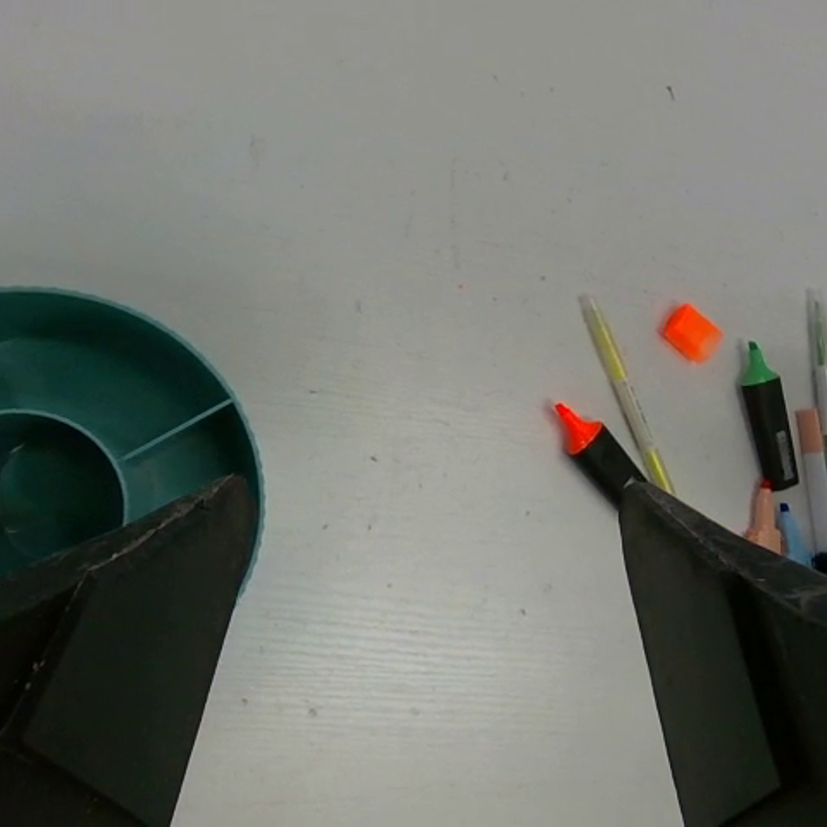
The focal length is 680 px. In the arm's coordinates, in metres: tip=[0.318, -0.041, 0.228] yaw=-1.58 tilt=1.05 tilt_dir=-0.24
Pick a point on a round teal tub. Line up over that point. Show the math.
Round teal tub: pixel (78, 371)
Going straight down, the gripper lands at: (295, 498)
Offset right in the image ≈ -0.098 m
Offset up in the image ≈ 0.053 m
Image right, in the arm's axes = (cos(yaw), sin(yaw)) = (cos(-1.58), sin(-1.58)) = (-0.009, -1.000)
Image up, in the arm's axes = (-sin(yaw), cos(yaw)) = (1.000, -0.009)
Move = offset right × image right + offset up × image up = -0.098 × (-0.009, -1.000) + 0.053 × (1.000, -0.009) = (0.054, 0.098) m
Goal = tip + move = (0.318, -0.041) + (0.054, 0.098) = (0.372, 0.057) m
Length of the move = √(0.054² + 0.098²) = 0.112 m
Lined up to begin with (within 0.02 m)? 0.112 ≥ 0.02, so no
